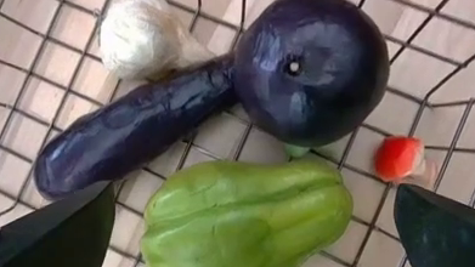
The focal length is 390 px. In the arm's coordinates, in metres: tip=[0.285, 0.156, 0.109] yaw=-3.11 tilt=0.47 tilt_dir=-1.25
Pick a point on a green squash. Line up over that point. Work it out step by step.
Green squash: at (242, 217)
Spot straight below the gripper: (269, 187)
Gap right in the image ~ -0.012 m
Gap up in the image ~ -0.014 m
Image right, in the arm's axes = (cos(yaw), sin(yaw)) = (cos(-3.11), sin(-3.11)) = (-1.000, -0.032)
Image up, in the arm's axes = (-sin(yaw), cos(yaw)) = (0.032, -1.000)
Move = gap right * image right + gap up * image up = -0.012 * (-1.000, -0.032) + (-0.014) * (0.032, -1.000) = (0.012, 0.014) m
Target = tip + move = (0.285, 0.156) + (0.012, 0.014) = (0.297, 0.170) m
Distance to move = sqrt(0.012**2 + 0.014**2) = 0.018 m
Lined up already (within 0.02 m)? 0.018 < 0.02, so yes
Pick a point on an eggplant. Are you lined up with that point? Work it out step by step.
Eggplant: at (310, 63)
Spot straight below the gripper: (269, 187)
Gap right in the image ~ 0.019 m
Gap up in the image ~ 0.049 m
Image right, in the arm's axes = (cos(yaw), sin(yaw)) = (cos(-3.11), sin(-3.11)) = (-1.000, -0.032)
Image up, in the arm's axes = (-sin(yaw), cos(yaw)) = (0.032, -1.000)
Move = gap right * image right + gap up * image up = 0.019 * (-1.000, -0.032) + 0.049 * (0.032, -1.000) = (-0.017, -0.050) m
Target = tip + move = (0.285, 0.156) + (-0.017, -0.050) = (0.268, 0.106) m
Distance to move = sqrt((-0.017)**2 + (-0.050)**2) = 0.053 m
Lined up (within 0.02 m)? 0.053 >= 0.02, so no
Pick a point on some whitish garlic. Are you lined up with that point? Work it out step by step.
Whitish garlic: at (148, 45)
Spot straight below the gripper: (269, 187)
Gap right in the image ~ -0.061 m
Gap up in the image ~ 0.072 m
Image right, in the arm's axes = (cos(yaw), sin(yaw)) = (cos(-3.11), sin(-3.11)) = (-1.000, -0.032)
Image up, in the arm's axes = (-sin(yaw), cos(yaw)) = (0.032, -1.000)
Move = gap right * image right + gap up * image up = -0.061 * (-1.000, -0.032) + 0.072 * (0.032, -1.000) = (0.063, -0.070) m
Target = tip + move = (0.285, 0.156) + (0.063, -0.070) = (0.348, 0.086) m
Distance to move = sqrt(0.063**2 + (-0.070)**2) = 0.094 m
Lined up (within 0.02 m)? 0.094 >= 0.02, so no
